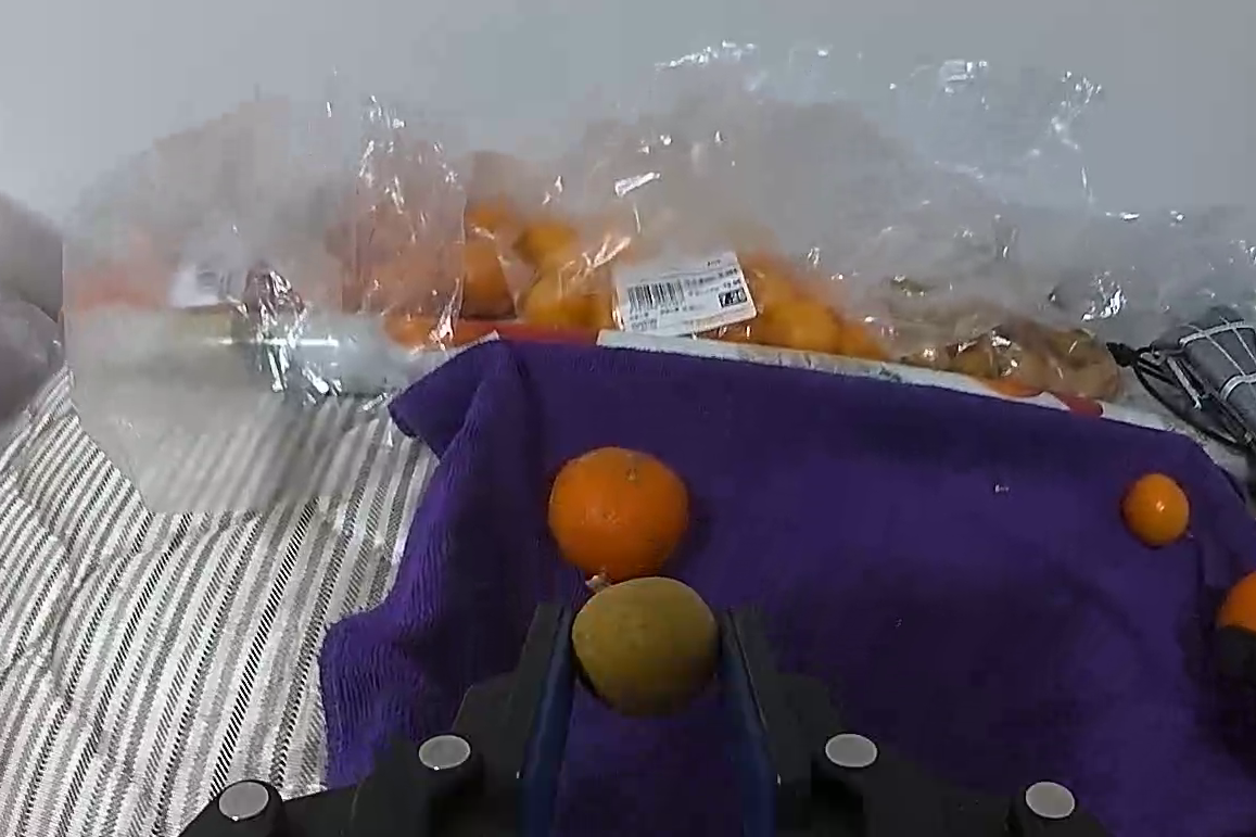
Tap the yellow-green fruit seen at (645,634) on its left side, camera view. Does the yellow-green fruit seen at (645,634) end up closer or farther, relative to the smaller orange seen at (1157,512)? Closer.
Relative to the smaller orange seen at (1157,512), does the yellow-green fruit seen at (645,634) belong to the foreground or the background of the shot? The foreground.
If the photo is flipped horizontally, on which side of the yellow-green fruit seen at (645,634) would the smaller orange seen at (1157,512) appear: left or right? Left.
